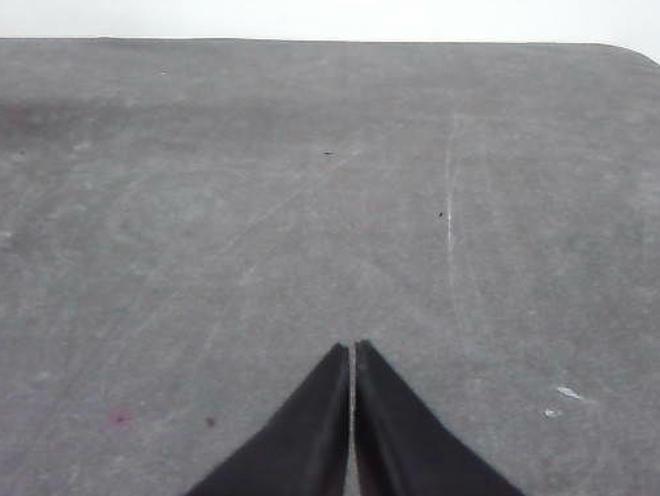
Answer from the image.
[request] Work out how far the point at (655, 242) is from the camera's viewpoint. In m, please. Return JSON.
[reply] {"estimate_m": 0.359}
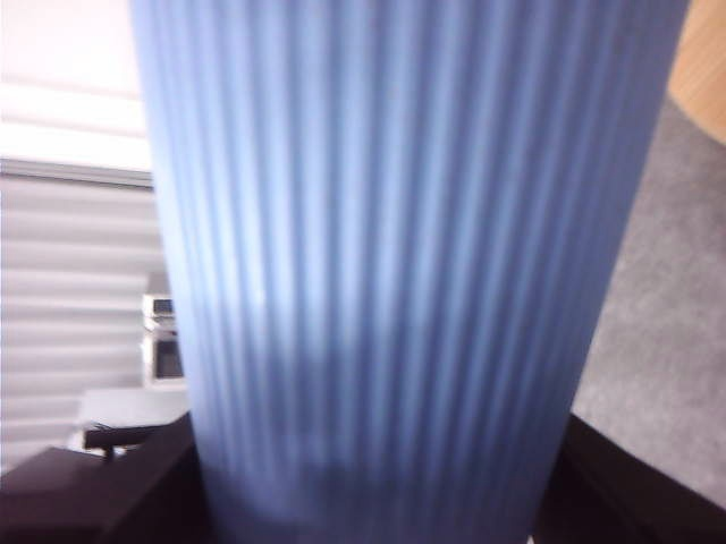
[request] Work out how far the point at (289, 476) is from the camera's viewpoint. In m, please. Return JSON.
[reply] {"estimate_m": 0.061}
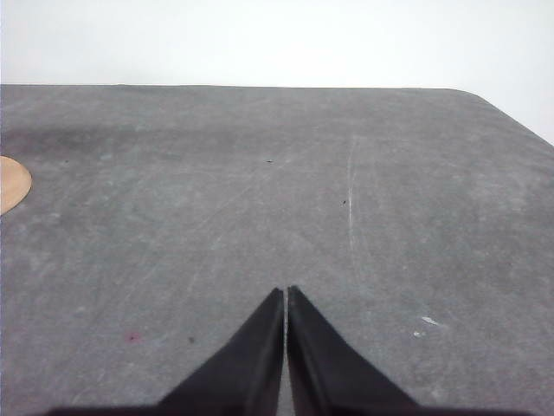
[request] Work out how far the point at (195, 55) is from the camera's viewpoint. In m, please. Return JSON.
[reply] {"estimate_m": 0.652}
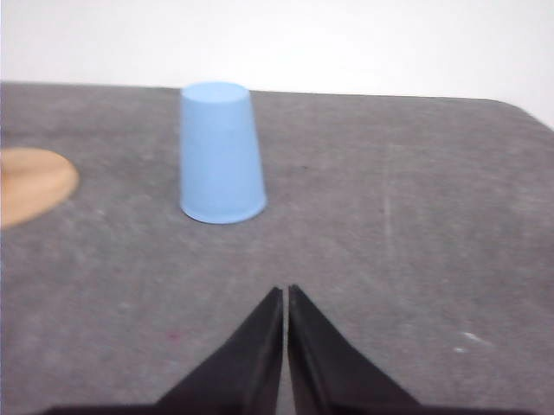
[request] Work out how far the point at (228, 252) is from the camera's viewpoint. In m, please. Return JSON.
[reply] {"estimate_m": 0.322}
